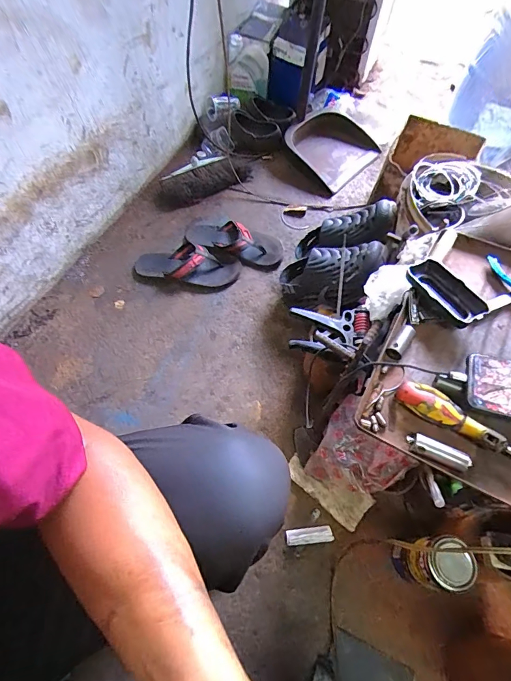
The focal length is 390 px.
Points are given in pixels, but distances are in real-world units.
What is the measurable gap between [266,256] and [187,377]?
378mm

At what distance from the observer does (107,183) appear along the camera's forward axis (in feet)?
3.284

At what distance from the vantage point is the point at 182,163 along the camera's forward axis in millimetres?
1188

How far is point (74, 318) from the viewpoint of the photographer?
917mm

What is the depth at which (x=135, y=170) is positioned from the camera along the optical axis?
108.4 cm

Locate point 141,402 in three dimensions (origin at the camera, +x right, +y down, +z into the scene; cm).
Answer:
(-24.4, 13.2, 83.4)

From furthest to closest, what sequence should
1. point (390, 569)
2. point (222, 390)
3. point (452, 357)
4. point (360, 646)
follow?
point (222, 390)
point (390, 569)
point (360, 646)
point (452, 357)

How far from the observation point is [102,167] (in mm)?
962

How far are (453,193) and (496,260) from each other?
227 millimetres

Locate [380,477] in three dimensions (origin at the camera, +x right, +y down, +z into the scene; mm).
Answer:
(208, 229, 647)

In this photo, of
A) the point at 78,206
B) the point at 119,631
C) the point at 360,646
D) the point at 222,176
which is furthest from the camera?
the point at 222,176

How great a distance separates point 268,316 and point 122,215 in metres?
0.523

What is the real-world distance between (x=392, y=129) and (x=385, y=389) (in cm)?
112.3

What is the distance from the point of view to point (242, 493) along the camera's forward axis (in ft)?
1.115

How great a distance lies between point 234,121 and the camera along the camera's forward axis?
1158 millimetres

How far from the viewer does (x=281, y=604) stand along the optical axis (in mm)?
648

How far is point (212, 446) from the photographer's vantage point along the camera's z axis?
0.364 meters

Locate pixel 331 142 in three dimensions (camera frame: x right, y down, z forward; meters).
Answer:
(0.244, -0.636, 1.249)

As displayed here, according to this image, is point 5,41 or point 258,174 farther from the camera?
point 258,174

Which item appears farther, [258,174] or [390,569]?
[258,174]

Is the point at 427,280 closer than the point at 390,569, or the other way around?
the point at 427,280

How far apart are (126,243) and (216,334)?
14.86 inches

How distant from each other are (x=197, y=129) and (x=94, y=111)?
0.385m
